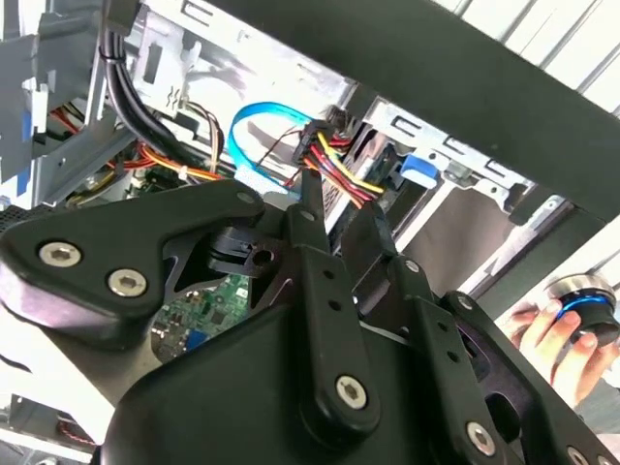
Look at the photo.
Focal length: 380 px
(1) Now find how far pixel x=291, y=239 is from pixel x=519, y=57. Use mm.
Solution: The distance is about 108 mm.
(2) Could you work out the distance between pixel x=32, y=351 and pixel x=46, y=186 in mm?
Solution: Just about 177 mm.
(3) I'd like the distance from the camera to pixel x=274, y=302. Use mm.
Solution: Approximately 97 mm.
